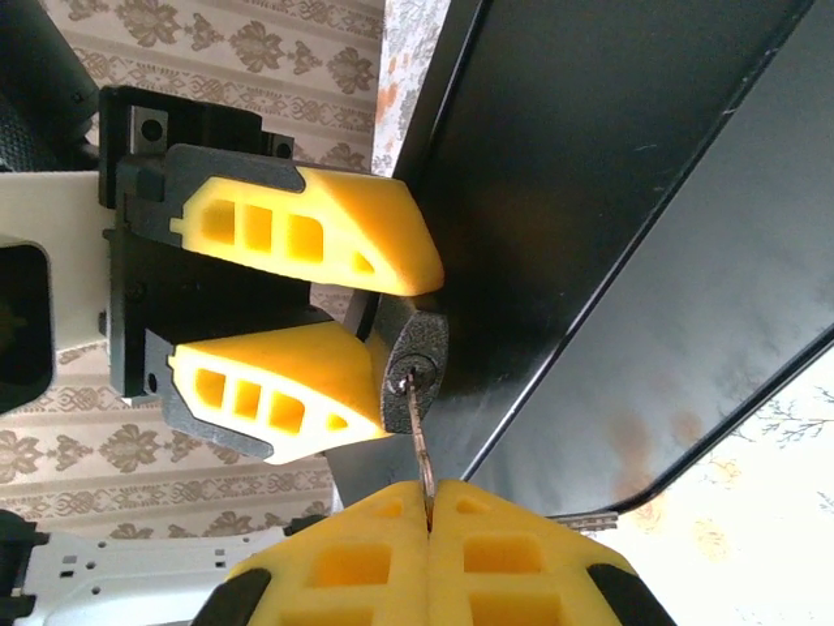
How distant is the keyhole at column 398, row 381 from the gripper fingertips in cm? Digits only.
2.9
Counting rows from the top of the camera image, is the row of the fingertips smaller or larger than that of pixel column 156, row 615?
smaller
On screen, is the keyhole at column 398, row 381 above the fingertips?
yes
